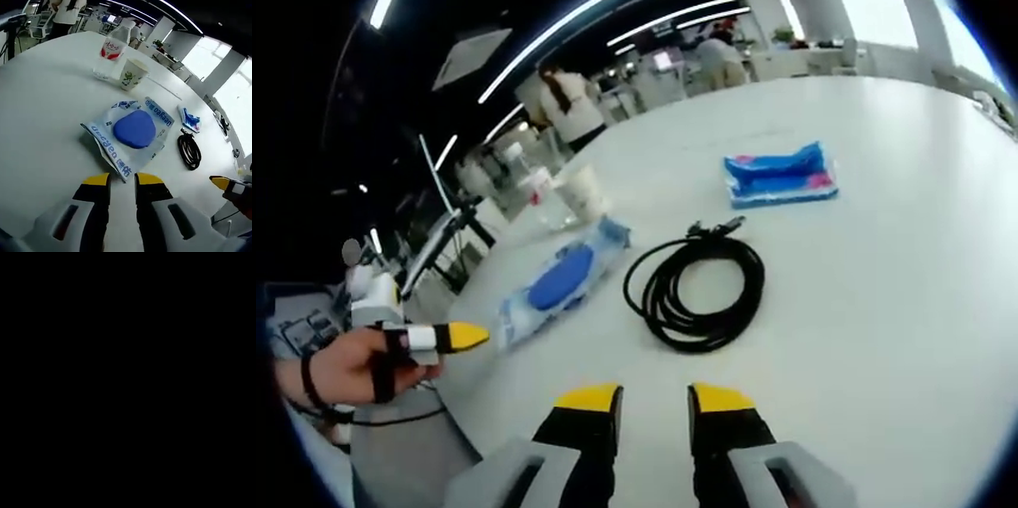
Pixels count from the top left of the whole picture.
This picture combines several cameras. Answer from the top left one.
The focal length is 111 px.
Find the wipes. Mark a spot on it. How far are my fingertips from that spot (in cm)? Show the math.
Where the fingertips would meet: at (121, 167), depth ~ 12.4 cm
Wipes: at (133, 130), depth ~ 20.6 cm
Ahead = object depth - fingertip depth = 20.6 - 12.4 = 8.2 cm
Right of the fingertips ~ 2.2 cm
Down from the fingertips ~ -4.1 cm
Straight-line distance = sqrt(ahead**2 + right**2 + down**2) = sqrt(8.2**2 + 2.2**2 + (-4.1)**2) = 9.4 cm
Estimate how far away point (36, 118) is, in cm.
13.9
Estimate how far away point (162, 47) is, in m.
2.829
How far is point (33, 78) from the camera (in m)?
0.174
